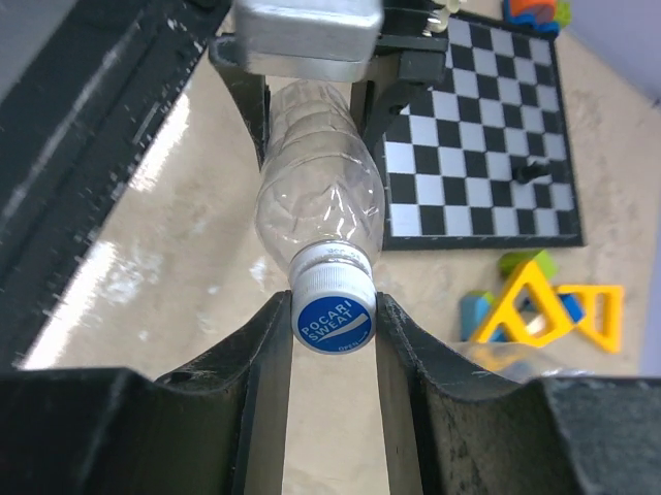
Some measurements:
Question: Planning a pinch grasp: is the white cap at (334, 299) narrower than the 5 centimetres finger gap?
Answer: yes

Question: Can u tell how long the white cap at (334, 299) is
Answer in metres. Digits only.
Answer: 0.040

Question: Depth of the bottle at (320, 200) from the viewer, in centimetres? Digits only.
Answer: 16.7

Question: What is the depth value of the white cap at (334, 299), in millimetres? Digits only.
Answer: 132

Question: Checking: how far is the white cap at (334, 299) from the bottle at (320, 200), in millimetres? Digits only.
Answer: 51

